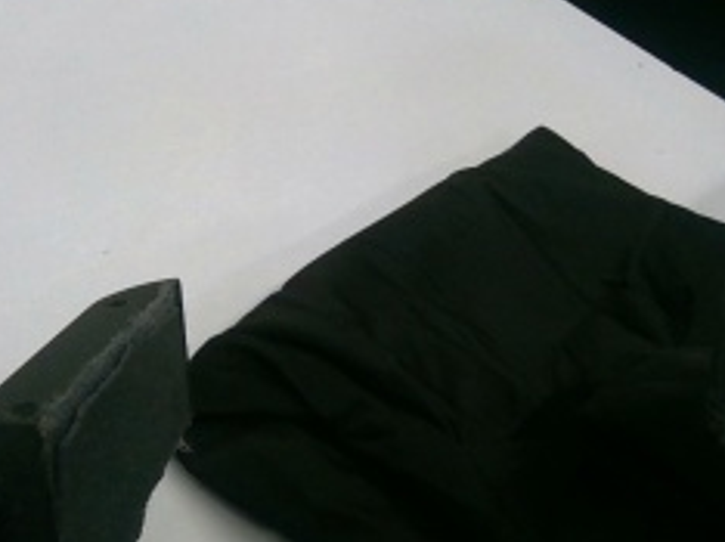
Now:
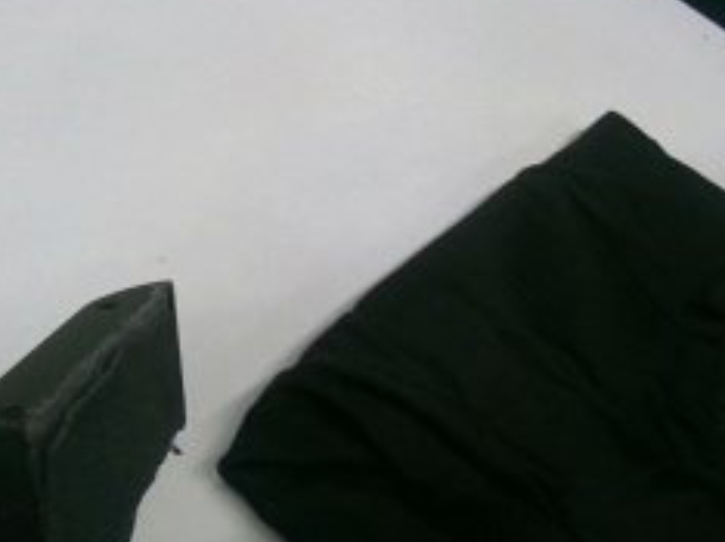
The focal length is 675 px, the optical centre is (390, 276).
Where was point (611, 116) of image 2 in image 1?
[542, 130]
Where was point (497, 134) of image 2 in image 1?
[432, 145]
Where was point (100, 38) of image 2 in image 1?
[56, 59]
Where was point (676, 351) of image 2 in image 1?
[593, 330]
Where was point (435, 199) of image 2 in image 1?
[369, 200]
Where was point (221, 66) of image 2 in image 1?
[170, 84]
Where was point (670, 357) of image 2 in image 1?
[587, 335]
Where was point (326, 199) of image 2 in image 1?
[266, 199]
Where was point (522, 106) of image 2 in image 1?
[457, 121]
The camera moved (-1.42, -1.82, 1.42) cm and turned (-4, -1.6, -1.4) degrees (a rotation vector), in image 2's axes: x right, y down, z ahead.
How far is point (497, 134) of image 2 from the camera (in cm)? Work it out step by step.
Match in image 1: (432, 145)
Lens distortion: small
Without the rotation = (432, 145) rotated by (4, 1.6, 1.4) degrees = (456, 96)
Disparity in x = 456 − 497 = -41 px
Pixels from centre = 456 − 390 = 66 px
Depth = (focal length × move right − pixels from centre × move ahead) / disparity = (675 × (-1.42) − 66 × 1.42) / (-41) = (-958.5 − 93.72) / (-41) = -1052.22 / (-41) = 25.7 cm
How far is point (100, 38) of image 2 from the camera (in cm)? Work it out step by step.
Match in image 1: (56, 59)
Lens distortion: small
Without the rotation = (56, 59) rotated by (4, 1.6, 1.4) degrees = (77, 1)
Disparity in y = 1 − 38 = -37 px
Pixels from centre = 1 − 276 = -275 px
Depth = (focal length × move down − pixels from centre × move ahead) / disparity = (675 × (-1.82) − (-275) × 1.42) / (-37) = (-1228.5 − (-390.5)) / (-37) = -838 / (-37) = 22.6 cm
